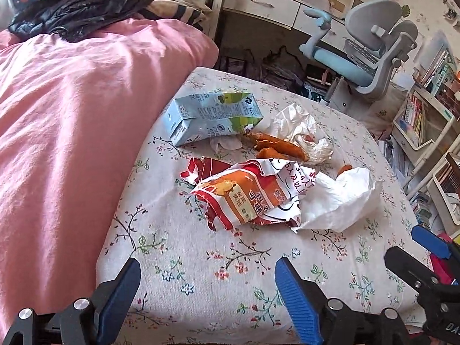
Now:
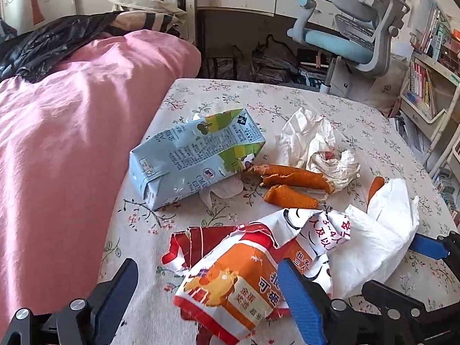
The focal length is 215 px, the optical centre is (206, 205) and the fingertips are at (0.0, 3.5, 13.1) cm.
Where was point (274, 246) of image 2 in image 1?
[261, 174]
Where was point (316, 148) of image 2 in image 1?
[299, 131]
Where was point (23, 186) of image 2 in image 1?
[82, 105]
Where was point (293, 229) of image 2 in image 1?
[275, 169]
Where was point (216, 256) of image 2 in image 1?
[220, 175]
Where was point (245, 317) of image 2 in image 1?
[238, 212]
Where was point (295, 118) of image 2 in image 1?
[287, 110]
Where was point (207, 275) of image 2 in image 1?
[214, 181]
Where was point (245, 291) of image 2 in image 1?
[240, 194]
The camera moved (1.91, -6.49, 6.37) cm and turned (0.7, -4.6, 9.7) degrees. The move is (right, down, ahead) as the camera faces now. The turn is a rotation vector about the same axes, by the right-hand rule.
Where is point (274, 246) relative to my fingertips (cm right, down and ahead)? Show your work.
Same point in image 1: (261, 174)
Lens distortion: small
Corrected for the turn = (261, 174) rotated by (-0.7, 4.6, -9.7) degrees = (274, 165)
Disparity in y = 165 − 246 = -81 px
Pixels from centre = 165 − 205 = -40 px
Depth = (focal length × move down − pixels from centre × move ahead) ÷ disparity = (215 × (-6.49) − (-40) × 6.37) ÷ (-81) = (-1395.35 − (-254.8)) ÷ (-81) = -1140.55 ÷ (-81) = 14.1 cm
Right of the camera ≈ 4.7 cm
Down from the camera ≈ 2.9 cm
From the fingertips = (right, down, depth) − fingertips = (4.7, 2.9, 14.1) − (0.0, 3.5, 13.1) = (4.7, -0.6, 1.0) cm
Is that point where the fingertips would close? maybe
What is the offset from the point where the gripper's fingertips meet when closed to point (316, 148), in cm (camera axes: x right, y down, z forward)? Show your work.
Same point in image 1: (299, 131)
Lens distortion: too large to triangulate
Depth ≈ 19.8 cm
Right of the camera ≈ 11.5 cm
Down from the camera ≈ -5.9 cm
From the fingertips = (right, down, depth) − fingertips = (11.5, -5.9, 19.8) − (0.0, 3.5, 13.1) = (11.5, -9.4, 6.7) cm
Is that point where the fingertips would close? no
